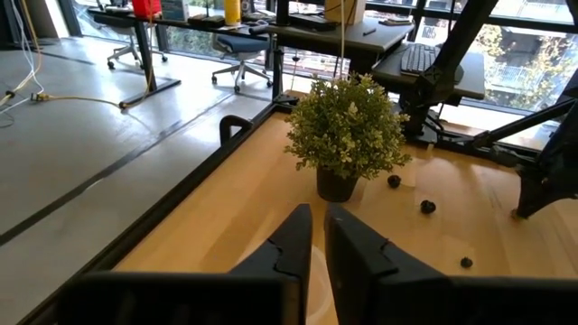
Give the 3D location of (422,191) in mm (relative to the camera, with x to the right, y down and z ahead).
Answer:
(255, 52, 568)

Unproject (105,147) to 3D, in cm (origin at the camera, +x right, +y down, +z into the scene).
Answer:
(-133.3, -12.8, 207.2)

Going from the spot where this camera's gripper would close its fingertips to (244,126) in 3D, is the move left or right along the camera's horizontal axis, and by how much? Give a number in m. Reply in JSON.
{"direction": "left", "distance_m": 0.123}

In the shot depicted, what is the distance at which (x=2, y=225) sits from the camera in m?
1.452

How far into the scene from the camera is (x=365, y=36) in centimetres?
105.5

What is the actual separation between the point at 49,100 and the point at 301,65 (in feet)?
7.667

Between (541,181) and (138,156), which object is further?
(138,156)

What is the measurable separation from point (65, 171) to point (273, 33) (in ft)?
5.352

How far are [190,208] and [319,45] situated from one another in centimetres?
78.2

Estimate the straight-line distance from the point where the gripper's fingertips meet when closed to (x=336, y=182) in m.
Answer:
0.391

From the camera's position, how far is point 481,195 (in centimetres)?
57.4

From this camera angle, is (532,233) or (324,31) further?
(324,31)

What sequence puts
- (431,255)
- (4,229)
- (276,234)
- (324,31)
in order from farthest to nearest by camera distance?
(4,229)
(324,31)
(431,255)
(276,234)

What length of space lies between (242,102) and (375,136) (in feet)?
8.558

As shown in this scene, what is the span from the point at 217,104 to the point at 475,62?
2.200 meters

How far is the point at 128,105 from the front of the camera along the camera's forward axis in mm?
2617

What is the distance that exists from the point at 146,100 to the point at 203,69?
1.020m

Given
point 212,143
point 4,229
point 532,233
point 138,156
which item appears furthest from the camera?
point 212,143

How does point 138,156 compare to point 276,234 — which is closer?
point 276,234

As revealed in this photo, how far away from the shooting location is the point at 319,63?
2.948 metres

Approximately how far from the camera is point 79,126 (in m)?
2.268

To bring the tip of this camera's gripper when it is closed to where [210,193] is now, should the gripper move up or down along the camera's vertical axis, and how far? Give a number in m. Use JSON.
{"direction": "down", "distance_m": 0.031}

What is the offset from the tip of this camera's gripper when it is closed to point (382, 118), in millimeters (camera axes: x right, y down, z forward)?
(119, -85, 305)

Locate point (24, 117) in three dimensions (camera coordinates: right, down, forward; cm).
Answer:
(-212.4, -37.9, 230.1)

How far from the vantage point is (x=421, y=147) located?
2.338 ft

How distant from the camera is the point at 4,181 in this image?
1.706 metres

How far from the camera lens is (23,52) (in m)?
3.384
